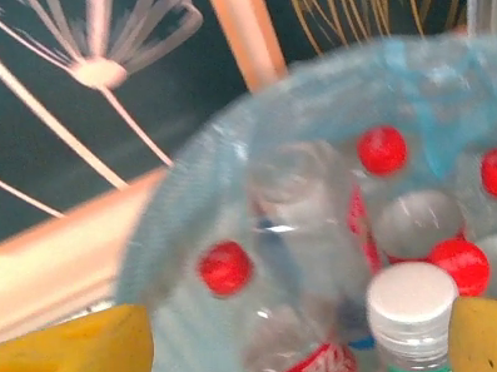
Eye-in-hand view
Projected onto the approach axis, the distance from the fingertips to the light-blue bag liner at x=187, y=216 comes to 0.16 m.
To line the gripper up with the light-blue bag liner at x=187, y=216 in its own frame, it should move 0.06 m to the left and 0.09 m down.
